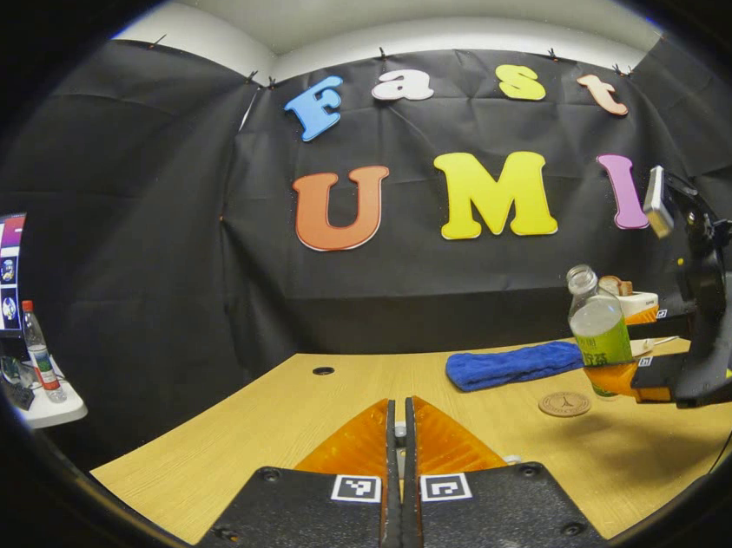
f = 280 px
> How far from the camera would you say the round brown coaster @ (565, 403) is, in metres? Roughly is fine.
0.29 metres
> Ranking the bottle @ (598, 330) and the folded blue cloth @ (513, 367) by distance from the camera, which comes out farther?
the folded blue cloth
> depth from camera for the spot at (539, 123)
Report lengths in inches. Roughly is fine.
25 inches
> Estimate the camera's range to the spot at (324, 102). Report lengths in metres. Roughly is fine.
0.84 metres
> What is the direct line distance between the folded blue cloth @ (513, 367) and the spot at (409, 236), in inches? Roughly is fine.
18 inches
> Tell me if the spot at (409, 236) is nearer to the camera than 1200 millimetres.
yes
